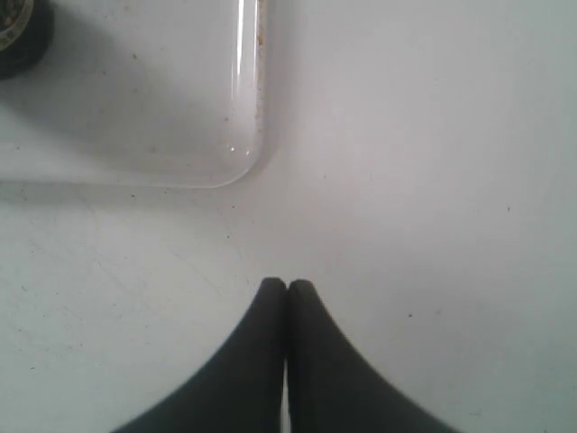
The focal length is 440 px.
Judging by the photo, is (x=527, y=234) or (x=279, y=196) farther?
(x=527, y=234)

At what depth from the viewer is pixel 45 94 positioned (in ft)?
0.816

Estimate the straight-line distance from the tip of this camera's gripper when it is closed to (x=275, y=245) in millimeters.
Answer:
143

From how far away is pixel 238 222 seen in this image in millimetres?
261

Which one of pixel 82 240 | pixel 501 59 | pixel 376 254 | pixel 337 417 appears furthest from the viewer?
pixel 501 59

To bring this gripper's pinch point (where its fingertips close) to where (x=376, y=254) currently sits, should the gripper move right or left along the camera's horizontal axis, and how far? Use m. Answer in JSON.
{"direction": "right", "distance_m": 0.055}

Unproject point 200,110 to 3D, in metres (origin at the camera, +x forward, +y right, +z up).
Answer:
(0.262, -0.051, 0.051)

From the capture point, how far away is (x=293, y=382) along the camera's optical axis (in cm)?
9.3

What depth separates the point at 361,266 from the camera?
0.889 ft

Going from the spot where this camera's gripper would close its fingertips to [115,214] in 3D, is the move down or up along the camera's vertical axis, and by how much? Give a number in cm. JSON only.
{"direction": "up", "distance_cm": 2.3}

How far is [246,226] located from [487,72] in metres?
0.189

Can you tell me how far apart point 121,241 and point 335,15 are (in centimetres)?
18.9

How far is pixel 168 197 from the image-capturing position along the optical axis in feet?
0.838

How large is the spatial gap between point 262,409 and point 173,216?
0.202 meters

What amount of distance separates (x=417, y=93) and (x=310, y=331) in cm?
23.3

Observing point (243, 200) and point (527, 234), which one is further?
point (527, 234)

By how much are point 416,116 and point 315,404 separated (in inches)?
9.74

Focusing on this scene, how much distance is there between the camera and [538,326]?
11.30 inches

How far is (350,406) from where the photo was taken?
6.5 cm

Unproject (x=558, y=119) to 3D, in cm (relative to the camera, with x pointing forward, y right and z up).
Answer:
(30.2, 18.3, 5.2)

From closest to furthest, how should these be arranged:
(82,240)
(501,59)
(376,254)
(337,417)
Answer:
1. (337,417)
2. (82,240)
3. (376,254)
4. (501,59)

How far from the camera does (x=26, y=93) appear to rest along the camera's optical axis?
24.7cm

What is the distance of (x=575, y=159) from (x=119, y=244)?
0.297 metres

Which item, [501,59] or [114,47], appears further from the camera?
[501,59]

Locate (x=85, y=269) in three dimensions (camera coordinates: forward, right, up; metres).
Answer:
(0.245, -0.110, -0.039)

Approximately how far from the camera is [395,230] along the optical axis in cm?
27.7

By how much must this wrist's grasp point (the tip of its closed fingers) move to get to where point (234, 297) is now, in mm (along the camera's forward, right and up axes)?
(137, -30, -26)
